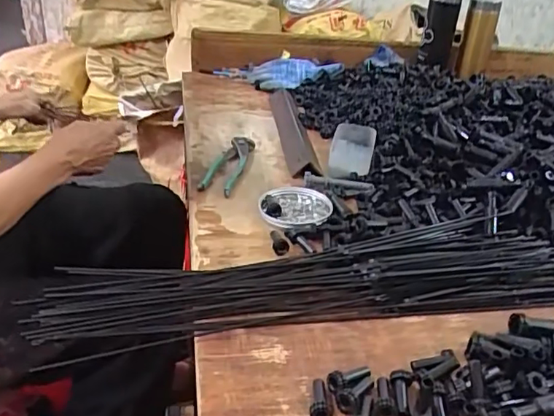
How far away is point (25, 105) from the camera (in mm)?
1079

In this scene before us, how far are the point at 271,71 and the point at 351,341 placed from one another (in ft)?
2.27

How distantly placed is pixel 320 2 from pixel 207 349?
2158mm

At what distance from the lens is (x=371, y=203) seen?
69.9 centimetres

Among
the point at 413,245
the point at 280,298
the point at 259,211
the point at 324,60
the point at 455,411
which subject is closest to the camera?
the point at 455,411

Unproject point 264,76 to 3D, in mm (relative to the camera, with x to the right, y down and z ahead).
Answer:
(-24, -253, 1069)

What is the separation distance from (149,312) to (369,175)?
36.6cm

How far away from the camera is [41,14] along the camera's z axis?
2.57 meters

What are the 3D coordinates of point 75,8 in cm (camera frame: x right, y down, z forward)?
(-78.4, -77.6, 217.3)

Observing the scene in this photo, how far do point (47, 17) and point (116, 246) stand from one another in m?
2.02

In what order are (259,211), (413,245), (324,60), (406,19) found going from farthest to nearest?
(406,19) → (324,60) → (259,211) → (413,245)

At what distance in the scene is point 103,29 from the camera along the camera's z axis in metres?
2.12

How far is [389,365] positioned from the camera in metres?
0.47

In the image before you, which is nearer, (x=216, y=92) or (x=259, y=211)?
(x=259, y=211)

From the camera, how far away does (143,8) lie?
85.01 inches

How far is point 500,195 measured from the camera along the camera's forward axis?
0.67m

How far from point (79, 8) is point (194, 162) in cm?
163.7

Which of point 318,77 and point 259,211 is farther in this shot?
point 318,77

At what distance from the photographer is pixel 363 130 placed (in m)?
0.84

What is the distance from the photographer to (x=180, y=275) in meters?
0.56

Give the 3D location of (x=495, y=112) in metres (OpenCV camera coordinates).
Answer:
(0.372, -0.163, 0.927)

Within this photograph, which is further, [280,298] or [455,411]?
[280,298]

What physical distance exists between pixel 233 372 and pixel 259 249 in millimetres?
176
